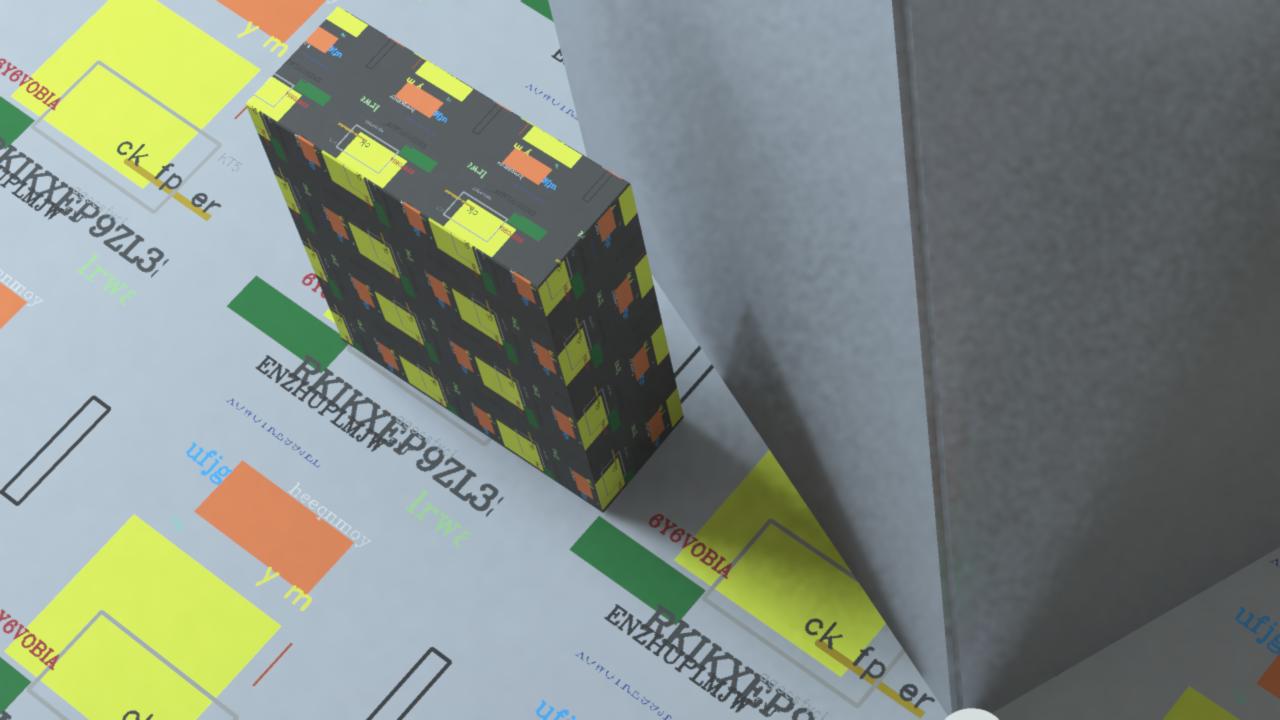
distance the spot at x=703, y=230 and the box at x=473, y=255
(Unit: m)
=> Close to 0.11 meters.
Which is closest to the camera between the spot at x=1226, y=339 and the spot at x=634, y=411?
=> Looks like the spot at x=1226, y=339.
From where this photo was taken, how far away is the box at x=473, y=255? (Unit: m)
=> 1.37 meters or so.
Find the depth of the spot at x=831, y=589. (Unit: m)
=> Approximately 1.50 meters.
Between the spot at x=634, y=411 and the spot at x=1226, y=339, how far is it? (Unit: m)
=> Around 0.34 meters, point to point.
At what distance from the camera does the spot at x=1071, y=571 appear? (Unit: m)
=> Roughly 1.37 meters from the viewpoint.
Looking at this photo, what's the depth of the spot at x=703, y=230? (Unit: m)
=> Somewhere near 1.42 meters.
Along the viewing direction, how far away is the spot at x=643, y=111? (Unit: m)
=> 1.41 meters or so.
